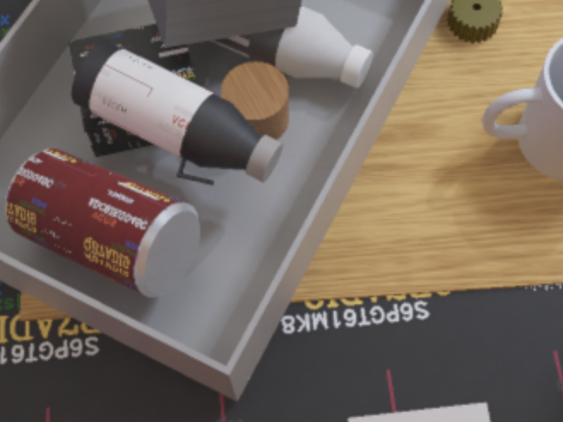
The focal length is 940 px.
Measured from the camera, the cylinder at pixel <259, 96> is 0.69 m away.
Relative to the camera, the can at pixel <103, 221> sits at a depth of 0.61 m.
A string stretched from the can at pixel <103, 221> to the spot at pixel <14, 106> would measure 0.17 m.
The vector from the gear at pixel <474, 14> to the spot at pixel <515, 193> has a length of 0.15 m.
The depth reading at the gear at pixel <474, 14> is 0.74 m.
